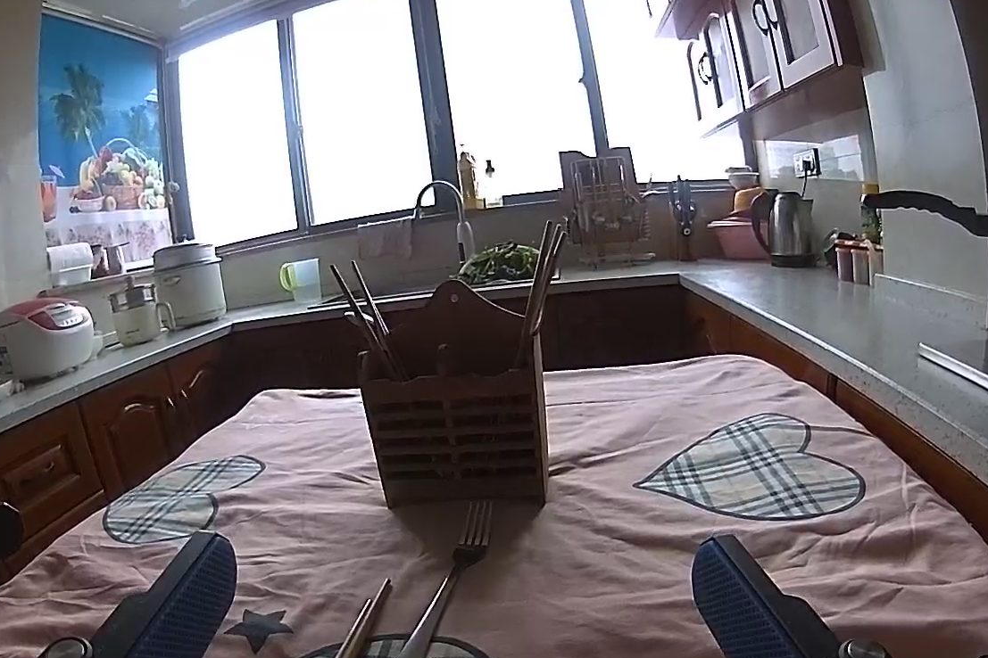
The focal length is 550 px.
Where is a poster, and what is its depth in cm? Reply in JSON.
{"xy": [99, 108], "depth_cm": 179.3}
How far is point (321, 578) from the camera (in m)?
0.373
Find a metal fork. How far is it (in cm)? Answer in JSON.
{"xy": [471, 546], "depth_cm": 39.4}
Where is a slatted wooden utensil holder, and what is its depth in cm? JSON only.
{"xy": [460, 434], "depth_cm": 44.7}
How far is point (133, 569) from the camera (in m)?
0.385
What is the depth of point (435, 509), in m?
0.460
